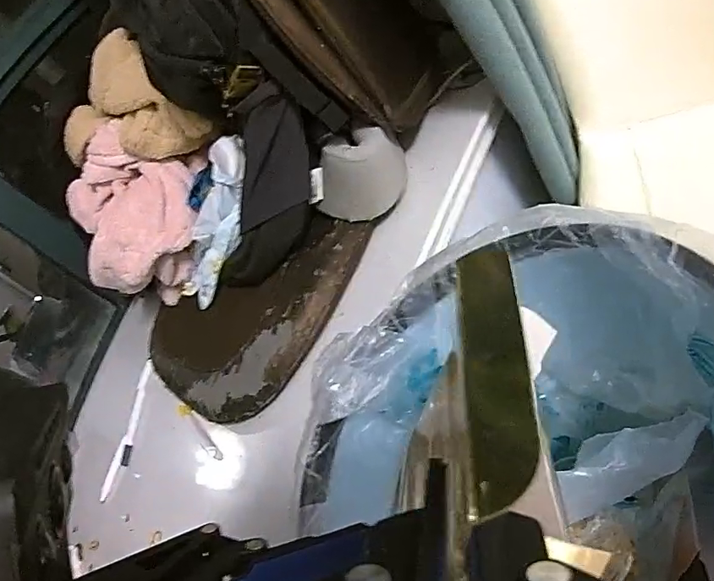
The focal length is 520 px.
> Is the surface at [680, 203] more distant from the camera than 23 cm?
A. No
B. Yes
B
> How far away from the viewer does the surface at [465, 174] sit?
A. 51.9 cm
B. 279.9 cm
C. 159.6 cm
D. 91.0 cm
A
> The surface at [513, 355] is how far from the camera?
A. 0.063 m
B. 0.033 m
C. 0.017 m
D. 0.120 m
D
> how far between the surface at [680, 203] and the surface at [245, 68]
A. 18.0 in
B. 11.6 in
A
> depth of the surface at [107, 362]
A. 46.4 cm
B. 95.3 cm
B
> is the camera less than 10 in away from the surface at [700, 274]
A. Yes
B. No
A
